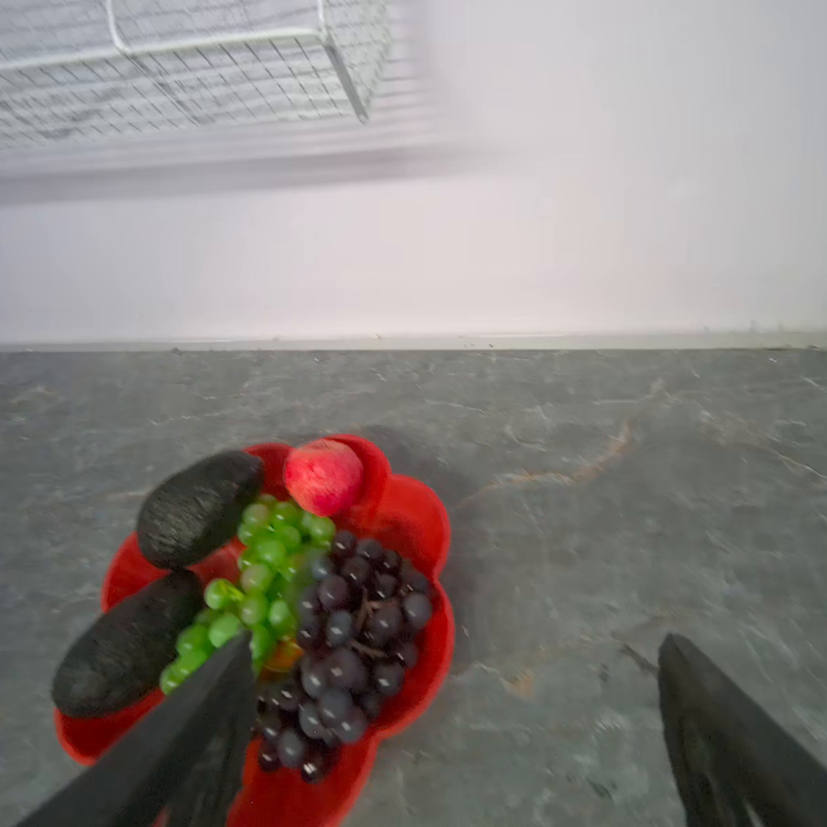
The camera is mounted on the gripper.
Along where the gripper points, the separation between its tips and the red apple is 8.9in.
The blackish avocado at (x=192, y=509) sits 11.2in from the gripper's fingertips.
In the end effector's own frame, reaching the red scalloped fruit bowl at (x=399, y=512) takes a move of 1.5in to the left, 5.8in down and 8.7in forward.
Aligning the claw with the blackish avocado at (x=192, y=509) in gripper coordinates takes 6.9in to the left and 4.6in down.
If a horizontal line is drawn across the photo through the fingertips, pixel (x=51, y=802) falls below it.
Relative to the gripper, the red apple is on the left.
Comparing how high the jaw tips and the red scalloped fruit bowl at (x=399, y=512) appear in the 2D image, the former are lower.
